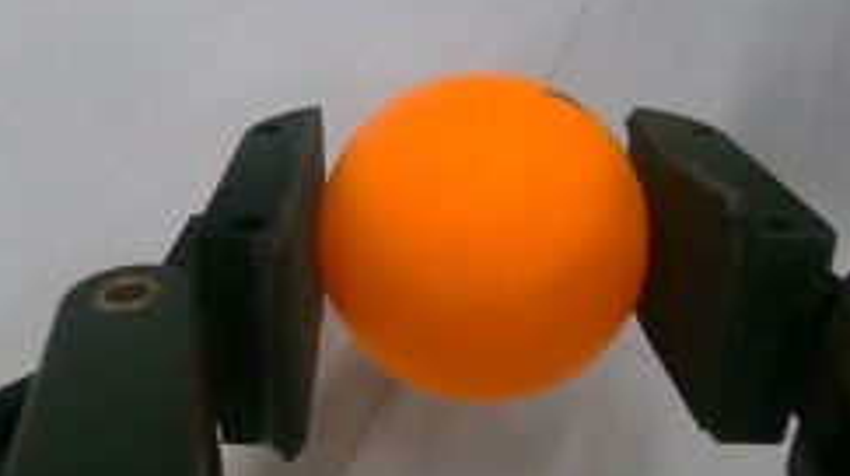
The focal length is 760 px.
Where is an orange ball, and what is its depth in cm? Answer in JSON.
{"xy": [480, 211], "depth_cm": 7.0}
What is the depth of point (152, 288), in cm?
7.2
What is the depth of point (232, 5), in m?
0.15
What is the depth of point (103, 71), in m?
0.14
